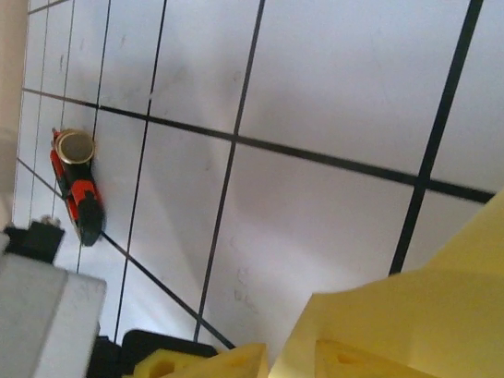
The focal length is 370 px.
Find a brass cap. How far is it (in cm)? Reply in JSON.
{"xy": [76, 146], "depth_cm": 30.7}
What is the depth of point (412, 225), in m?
0.119
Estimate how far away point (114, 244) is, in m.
0.287
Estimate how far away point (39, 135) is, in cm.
45.5
